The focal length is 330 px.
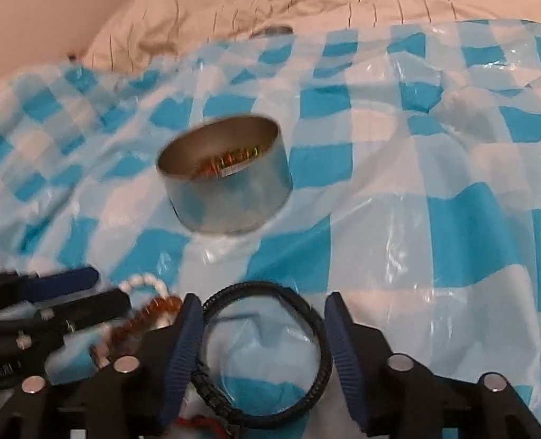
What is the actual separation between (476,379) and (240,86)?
40.2 centimetres

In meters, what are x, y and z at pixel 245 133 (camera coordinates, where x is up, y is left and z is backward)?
(0.076, 0.022, -0.279)

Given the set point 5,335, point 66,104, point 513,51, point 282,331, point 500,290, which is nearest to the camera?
point 5,335

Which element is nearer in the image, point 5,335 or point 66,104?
point 5,335

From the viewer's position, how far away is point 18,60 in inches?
24.88

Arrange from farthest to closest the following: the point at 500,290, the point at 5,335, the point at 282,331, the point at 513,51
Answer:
1. the point at 513,51
2. the point at 282,331
3. the point at 500,290
4. the point at 5,335

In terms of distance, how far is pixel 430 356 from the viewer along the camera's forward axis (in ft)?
0.42

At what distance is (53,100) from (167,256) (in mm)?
411

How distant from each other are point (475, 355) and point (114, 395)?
136 mm

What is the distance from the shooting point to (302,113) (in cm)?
33.3

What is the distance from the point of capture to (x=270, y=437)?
0.12m

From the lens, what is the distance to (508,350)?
98mm

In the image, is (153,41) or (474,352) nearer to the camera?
(474,352)

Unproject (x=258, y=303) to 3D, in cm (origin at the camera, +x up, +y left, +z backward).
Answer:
(-4.5, 0.6, -17.1)

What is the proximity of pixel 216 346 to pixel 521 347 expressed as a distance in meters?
0.15

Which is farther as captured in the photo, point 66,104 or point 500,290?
point 66,104

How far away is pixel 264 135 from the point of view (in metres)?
0.26

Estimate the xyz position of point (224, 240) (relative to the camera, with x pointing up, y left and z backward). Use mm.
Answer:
(-15, 33, -233)

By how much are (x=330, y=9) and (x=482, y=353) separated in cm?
74.6

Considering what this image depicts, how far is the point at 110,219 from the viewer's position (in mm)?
268

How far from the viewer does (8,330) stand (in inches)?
3.94

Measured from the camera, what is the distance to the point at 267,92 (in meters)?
0.37

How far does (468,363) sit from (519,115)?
189mm
